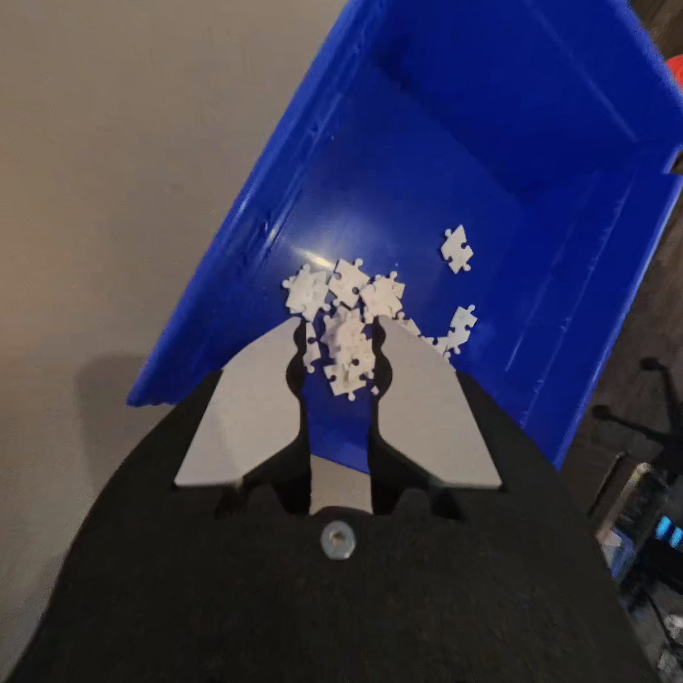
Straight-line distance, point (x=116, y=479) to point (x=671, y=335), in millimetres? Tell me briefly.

The distance from point (x=116, y=479) to point (x=671, y=335) is 2279 millimetres.

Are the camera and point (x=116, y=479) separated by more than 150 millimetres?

no

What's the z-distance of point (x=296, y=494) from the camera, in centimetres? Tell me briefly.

The distance from the camera to point (x=296, y=494) is 22.0 centimetres.

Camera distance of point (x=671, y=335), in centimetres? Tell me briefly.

The camera sees point (x=671, y=335) at a depth of 149.6 centimetres.

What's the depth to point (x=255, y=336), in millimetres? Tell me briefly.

The depth of point (x=255, y=336) is 203 millimetres.

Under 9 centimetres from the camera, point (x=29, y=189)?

no

